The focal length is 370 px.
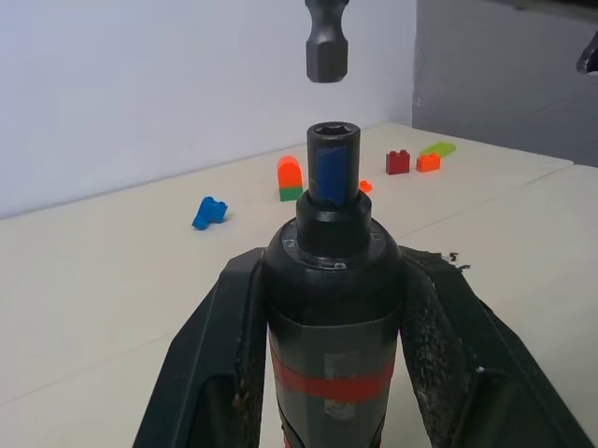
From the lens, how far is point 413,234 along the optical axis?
15.57 inches

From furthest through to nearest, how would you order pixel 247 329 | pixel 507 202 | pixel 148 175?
pixel 148 175 → pixel 507 202 → pixel 247 329

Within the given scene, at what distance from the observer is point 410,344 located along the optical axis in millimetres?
81

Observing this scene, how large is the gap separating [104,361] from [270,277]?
0.236m

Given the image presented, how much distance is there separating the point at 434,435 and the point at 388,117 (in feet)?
2.885

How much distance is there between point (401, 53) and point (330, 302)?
2.912ft

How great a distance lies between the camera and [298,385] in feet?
0.293

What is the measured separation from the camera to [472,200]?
0.461 m

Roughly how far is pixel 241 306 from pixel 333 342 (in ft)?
0.075

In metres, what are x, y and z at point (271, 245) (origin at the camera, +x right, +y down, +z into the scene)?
(-0.006, 0.005, 0.087)

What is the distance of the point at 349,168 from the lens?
74 mm

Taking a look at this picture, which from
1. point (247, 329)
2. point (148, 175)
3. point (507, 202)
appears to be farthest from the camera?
point (148, 175)

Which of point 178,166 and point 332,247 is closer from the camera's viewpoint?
point 332,247

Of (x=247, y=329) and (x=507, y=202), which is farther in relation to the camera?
(x=507, y=202)

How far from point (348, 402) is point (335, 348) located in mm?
18

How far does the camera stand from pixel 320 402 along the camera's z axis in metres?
0.089

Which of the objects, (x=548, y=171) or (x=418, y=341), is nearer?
(x=418, y=341)

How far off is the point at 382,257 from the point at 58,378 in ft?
0.867

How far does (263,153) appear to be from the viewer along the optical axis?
0.721 m

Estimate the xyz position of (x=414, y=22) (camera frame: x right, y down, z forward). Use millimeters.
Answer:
(257, -453, 826)

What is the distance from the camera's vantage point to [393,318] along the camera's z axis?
0.082 m

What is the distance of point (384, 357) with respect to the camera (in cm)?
8.6

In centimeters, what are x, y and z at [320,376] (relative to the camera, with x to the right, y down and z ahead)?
(0.5, 3.4, 8.5)
